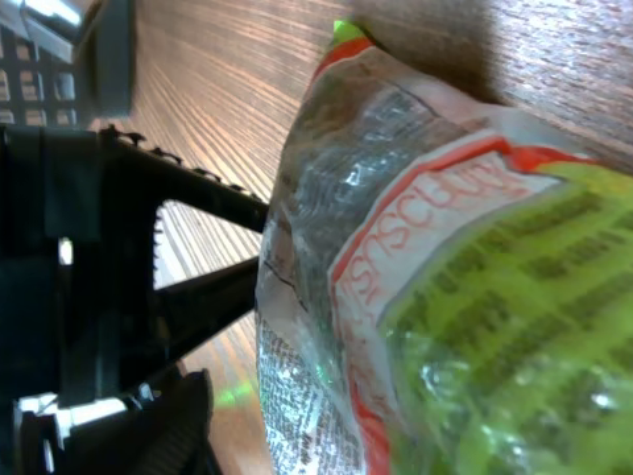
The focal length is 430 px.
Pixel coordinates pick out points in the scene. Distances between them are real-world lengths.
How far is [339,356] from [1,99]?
15.03 inches

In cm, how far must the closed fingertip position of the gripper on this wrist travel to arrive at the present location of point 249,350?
14.6

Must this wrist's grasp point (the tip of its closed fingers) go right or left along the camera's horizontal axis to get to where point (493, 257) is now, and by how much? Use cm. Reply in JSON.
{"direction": "right", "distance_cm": 2.5}

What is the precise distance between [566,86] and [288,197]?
0.065 meters

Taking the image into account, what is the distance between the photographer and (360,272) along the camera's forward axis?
7.9 centimetres

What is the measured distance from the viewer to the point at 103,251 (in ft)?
0.319

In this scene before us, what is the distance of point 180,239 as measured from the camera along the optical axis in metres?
0.319

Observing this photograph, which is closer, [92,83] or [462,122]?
[462,122]

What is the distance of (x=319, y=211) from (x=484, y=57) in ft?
0.165

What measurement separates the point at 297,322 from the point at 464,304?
0.045 metres

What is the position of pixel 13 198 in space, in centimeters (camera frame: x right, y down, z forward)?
(-5.3, -0.7, 7.7)

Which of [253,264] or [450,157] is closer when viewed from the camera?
[450,157]

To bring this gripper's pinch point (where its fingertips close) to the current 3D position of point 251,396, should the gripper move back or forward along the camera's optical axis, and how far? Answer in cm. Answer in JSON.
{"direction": "forward", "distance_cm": 14.4}

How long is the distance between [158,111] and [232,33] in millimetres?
144

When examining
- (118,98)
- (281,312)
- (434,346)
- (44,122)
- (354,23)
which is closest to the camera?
(434,346)

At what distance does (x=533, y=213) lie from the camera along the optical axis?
6.7 centimetres

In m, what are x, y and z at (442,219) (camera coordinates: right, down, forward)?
(0.022, -0.003, 0.074)

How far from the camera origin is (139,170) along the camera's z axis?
0.328 feet

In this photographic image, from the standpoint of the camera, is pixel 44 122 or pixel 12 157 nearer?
pixel 12 157

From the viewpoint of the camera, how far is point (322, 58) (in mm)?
131

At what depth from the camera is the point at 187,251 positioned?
1.005 feet

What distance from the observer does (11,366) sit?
0.276 ft

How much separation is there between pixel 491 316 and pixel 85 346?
8.9cm

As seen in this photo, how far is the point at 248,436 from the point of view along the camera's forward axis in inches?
9.88

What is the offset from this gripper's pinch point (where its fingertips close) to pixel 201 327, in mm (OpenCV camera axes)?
(-36, -8, 31)

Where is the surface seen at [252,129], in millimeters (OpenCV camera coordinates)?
(-29, -49, 195)

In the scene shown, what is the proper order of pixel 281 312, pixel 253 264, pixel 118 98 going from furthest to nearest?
pixel 118 98 → pixel 253 264 → pixel 281 312
